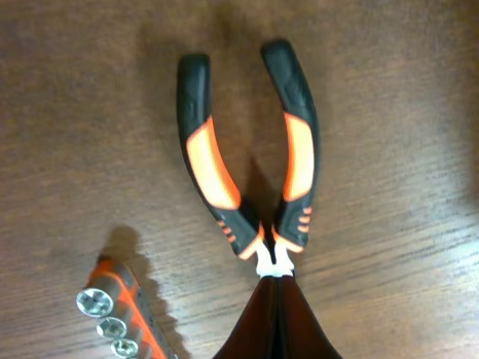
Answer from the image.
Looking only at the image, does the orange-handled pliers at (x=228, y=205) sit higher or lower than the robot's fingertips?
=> higher
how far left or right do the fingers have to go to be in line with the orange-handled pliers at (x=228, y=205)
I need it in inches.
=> 0.8 inches to the left
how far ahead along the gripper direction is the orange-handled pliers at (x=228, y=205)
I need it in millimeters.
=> 52 millimeters
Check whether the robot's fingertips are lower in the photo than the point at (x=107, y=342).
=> no
